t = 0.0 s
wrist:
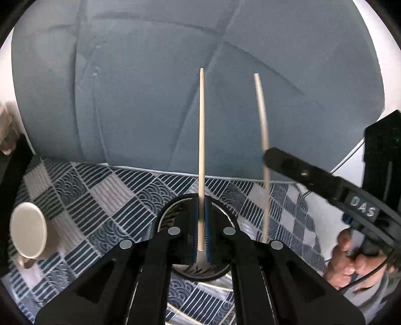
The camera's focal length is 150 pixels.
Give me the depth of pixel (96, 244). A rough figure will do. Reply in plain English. It's 0.21 metres away.
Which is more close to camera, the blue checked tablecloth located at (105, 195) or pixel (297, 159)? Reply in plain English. Pixel (297, 159), by the look of it.
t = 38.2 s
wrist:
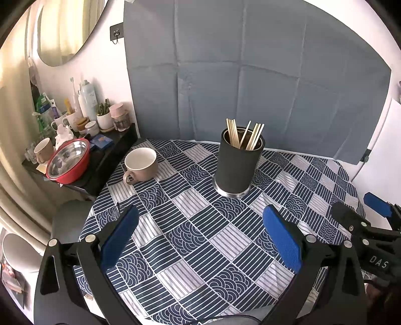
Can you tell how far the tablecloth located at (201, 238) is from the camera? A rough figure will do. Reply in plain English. The camera is 0.33 metres from the tablecloth located at (201, 238).
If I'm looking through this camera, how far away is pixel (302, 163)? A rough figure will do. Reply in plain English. Somewhere near 0.54 metres.
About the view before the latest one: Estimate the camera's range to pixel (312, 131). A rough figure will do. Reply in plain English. Somewhere near 0.33 metres.
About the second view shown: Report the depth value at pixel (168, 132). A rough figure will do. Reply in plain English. Its depth is about 0.60 metres.
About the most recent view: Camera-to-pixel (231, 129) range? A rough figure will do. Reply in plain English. The depth is 0.38 metres.
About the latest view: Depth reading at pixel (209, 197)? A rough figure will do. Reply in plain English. Around 0.42 metres.
